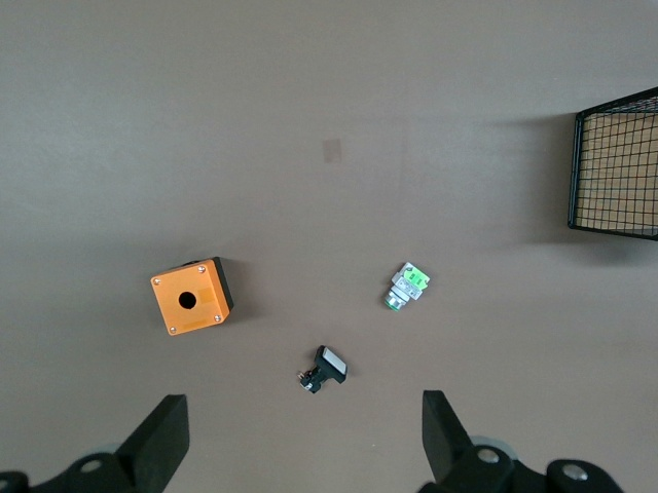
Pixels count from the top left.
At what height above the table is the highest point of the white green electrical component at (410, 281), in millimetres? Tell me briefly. Its top is 29 mm up.
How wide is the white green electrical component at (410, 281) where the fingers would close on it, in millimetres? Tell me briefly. Something like 42 mm.
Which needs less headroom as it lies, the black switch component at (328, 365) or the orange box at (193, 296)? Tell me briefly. The black switch component is less tall.
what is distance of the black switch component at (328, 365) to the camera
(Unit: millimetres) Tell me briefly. 537 mm from the camera.
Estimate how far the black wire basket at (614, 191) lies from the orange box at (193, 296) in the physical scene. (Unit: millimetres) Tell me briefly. Around 579 mm, point to point.
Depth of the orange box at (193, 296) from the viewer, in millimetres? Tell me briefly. 496 mm.
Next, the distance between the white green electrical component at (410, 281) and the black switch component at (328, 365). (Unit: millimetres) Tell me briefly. 157 mm
